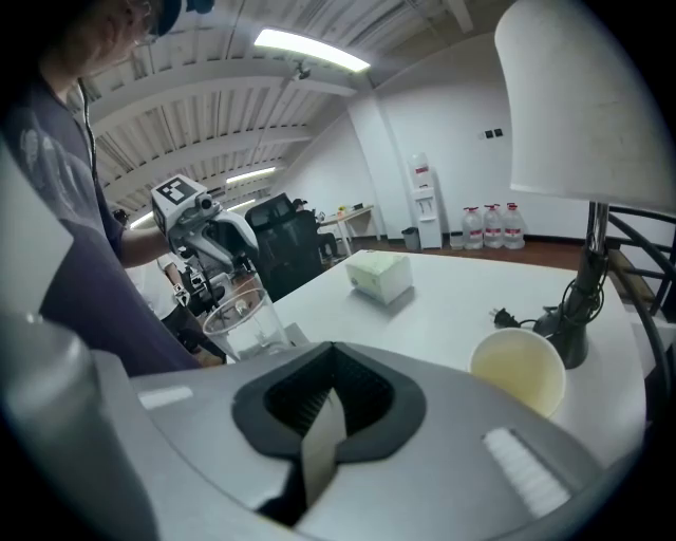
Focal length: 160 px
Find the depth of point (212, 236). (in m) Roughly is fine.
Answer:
0.2
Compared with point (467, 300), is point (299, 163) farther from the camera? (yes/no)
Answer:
yes
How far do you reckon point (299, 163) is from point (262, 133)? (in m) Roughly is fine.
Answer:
1.5
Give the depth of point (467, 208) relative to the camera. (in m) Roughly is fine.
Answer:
1.7
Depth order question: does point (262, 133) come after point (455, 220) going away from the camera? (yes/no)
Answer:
yes
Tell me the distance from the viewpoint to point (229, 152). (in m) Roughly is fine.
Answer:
2.3
